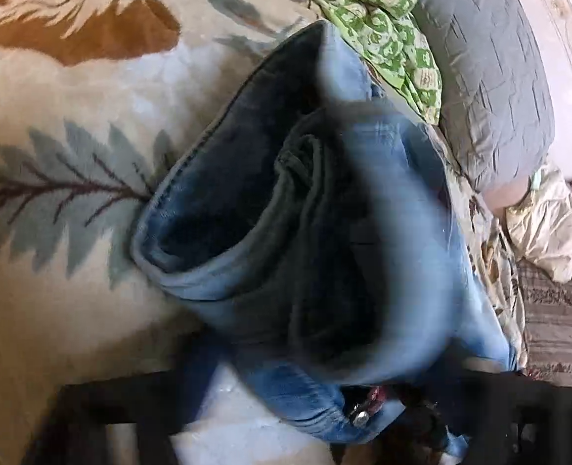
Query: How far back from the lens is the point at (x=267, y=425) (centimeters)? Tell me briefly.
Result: 11.8cm or so.
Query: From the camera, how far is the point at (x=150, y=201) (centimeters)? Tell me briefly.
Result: I'd estimate 11.4cm.
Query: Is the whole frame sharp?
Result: No, parts are blurry
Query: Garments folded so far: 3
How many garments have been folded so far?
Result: 3 garments have been folded so far.
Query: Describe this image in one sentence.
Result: A crumpled pair of blue denim jeans or similar garment lies on patterned fabric, with dark blurry gripper parts at the bottom edge and other cloth items at the upper right.
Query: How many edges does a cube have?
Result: 12 edges
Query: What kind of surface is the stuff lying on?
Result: It's a beige fabric with a leaf and floral style print.
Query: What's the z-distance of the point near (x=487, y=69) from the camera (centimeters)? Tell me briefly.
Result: Depth: 41.9cm.
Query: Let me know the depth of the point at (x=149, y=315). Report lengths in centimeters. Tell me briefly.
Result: Depth: 10.2cm.
